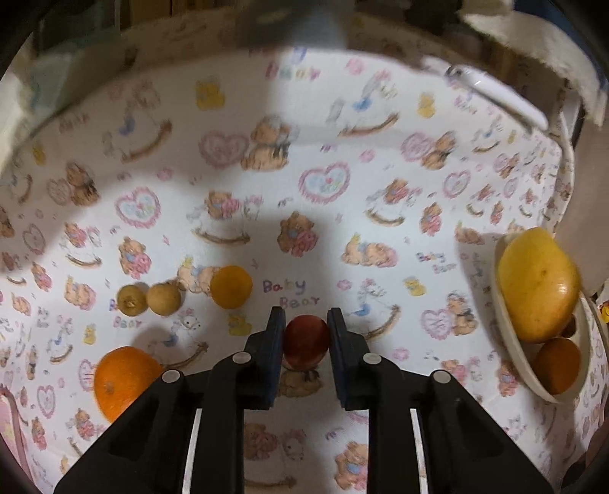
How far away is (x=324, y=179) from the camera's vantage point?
0.497 feet

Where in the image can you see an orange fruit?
[558,371]

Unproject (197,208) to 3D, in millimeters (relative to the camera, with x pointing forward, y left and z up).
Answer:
(142, 70, 30)

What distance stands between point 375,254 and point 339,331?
10.5 cm

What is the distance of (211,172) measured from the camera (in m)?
0.126

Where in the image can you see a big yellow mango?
[539, 283]

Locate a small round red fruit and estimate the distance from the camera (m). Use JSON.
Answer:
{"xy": [306, 338], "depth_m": 0.102}

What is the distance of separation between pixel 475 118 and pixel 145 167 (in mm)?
238

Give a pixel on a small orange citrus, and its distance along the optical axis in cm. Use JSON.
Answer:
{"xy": [231, 286], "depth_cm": 13.8}

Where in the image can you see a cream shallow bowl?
[528,374]

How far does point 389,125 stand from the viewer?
0.410 feet

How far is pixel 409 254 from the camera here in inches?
7.41

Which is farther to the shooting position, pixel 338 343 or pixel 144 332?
pixel 144 332

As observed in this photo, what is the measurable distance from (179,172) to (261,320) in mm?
106

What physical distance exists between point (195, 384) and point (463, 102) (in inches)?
8.92

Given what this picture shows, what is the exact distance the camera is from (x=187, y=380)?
2.62 inches

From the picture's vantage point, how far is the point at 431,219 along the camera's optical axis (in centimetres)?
19.9

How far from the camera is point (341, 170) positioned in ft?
0.487

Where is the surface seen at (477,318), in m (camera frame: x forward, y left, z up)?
(0.146, -0.142, -0.053)

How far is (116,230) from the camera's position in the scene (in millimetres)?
131

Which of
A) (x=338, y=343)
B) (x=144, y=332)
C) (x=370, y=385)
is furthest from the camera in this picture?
(x=144, y=332)

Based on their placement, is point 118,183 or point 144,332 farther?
point 144,332

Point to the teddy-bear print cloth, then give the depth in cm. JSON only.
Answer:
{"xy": [236, 160], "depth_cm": 12.5}
